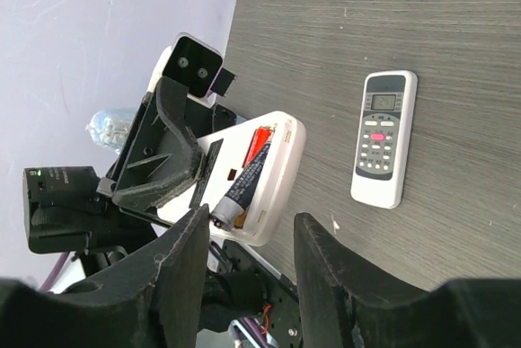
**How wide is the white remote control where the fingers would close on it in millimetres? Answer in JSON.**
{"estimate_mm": 53}

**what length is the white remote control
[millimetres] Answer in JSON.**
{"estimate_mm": 133}

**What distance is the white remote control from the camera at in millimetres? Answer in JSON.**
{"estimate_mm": 378}

